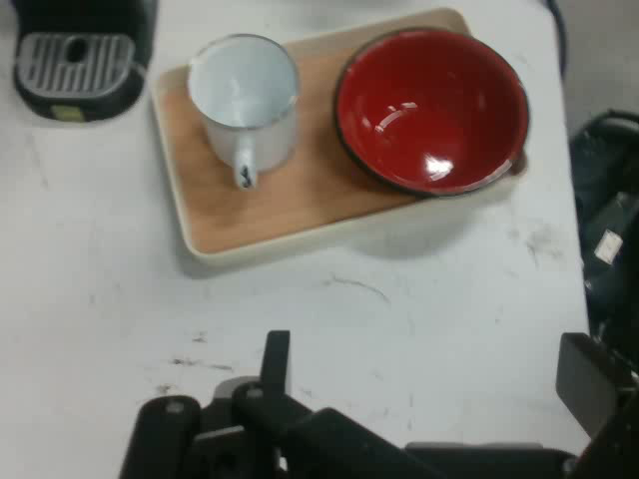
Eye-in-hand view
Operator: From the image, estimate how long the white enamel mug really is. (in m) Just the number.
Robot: 0.107
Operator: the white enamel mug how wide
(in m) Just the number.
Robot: 0.076
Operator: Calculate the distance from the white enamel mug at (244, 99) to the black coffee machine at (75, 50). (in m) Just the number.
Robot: 0.173
